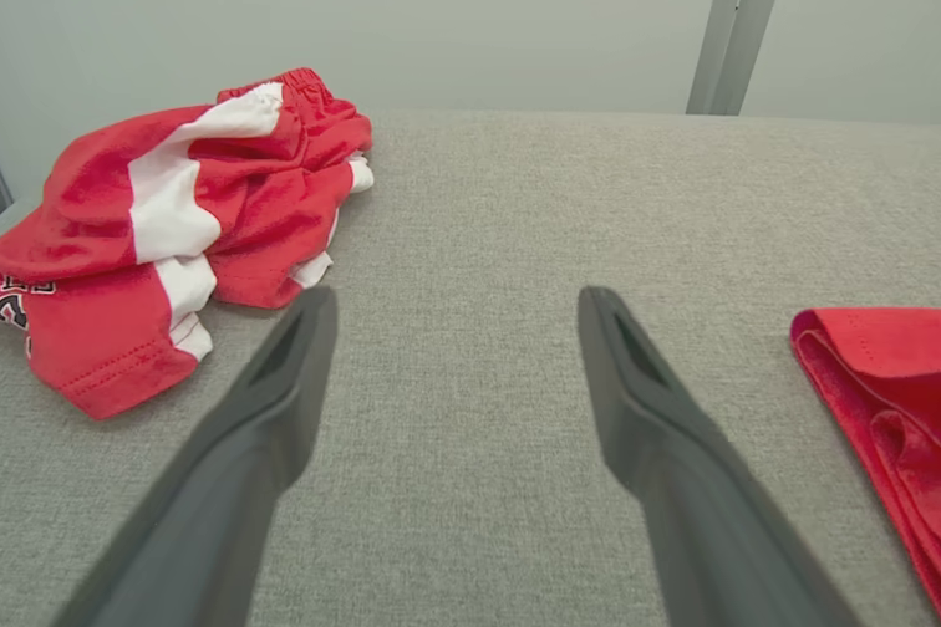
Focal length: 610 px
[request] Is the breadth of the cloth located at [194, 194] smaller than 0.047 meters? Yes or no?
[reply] No.
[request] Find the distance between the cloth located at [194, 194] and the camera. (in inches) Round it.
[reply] Roughly 11 inches.
